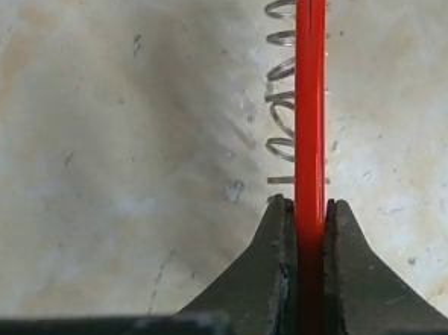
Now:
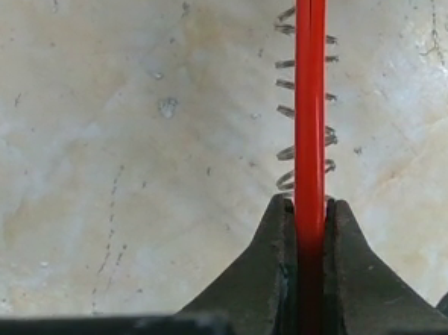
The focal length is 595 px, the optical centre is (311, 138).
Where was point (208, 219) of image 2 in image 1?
hidden
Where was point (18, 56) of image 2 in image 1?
[81, 109]
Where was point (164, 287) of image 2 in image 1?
out of view
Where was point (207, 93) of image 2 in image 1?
[276, 180]
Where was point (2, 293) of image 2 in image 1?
out of view
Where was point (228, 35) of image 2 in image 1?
hidden
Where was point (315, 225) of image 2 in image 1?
on the gripper
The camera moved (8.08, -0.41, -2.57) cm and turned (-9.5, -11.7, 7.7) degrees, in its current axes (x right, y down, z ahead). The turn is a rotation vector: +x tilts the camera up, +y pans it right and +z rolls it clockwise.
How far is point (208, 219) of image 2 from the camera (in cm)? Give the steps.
Same point in image 1: hidden, so can't triangulate
Depth ≈ 27.0 cm
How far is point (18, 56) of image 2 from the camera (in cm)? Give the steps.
Same point in image 1: (81, 109)
Lens distortion: small
Without the rotation = (81, 109) rotated by (9.5, 11.7, -7.7) degrees = (201, 35)
Parallax in x = 201 − 18 = 183 px
Pixels from centre = 201 − 311 = -110 px
Depth = (focal length × move right − pixels from centre × move ahead) / parallax = (595 × 8.08 − (-110) × (-2.57)) / 183 = (4807.6 − 282.7) / 183 = 4524.9 / 183 = 24.7 cm
